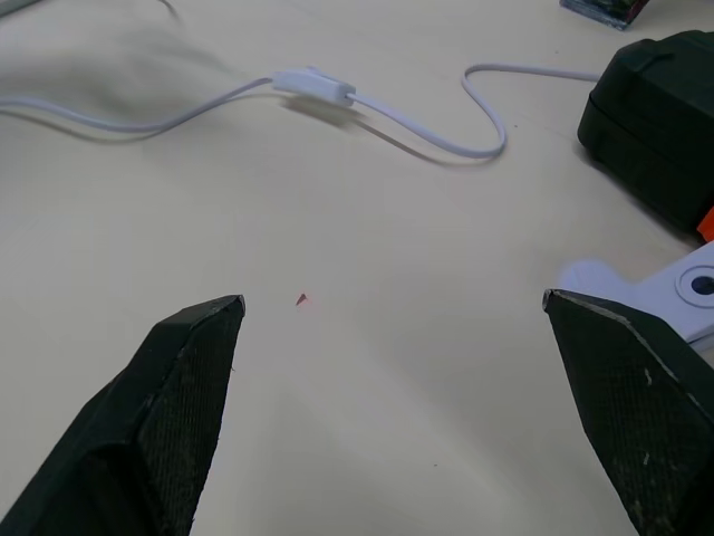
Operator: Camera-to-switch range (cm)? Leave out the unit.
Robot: 28.3
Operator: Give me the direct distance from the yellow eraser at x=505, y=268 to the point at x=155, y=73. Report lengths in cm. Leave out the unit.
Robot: No yellow eraser in this image.
